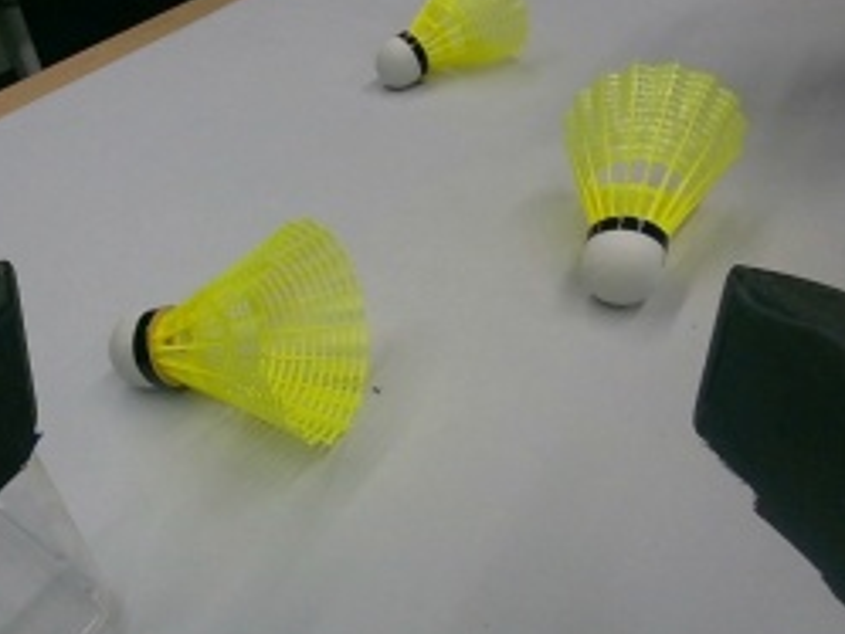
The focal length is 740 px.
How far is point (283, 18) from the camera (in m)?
0.555
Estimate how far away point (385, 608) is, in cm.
18.2
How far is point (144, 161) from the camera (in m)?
0.393
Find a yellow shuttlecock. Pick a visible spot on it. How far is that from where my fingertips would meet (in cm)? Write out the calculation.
Where the fingertips would meet: at (381, 338), depth ≈ 11.2 cm
Yellow shuttlecock: at (263, 344), depth ≈ 21.3 cm
Forward = object depth - fingertip depth = 21.3 - 11.2 = 10.1 cm
Right of the fingertips ≈ -2.5 cm
Down from the fingertips ≈ 0.3 cm
Distance = √(forward² + right² + down²) = √(10.1² + (-2.5)² + 0.3²) = 10.4 cm
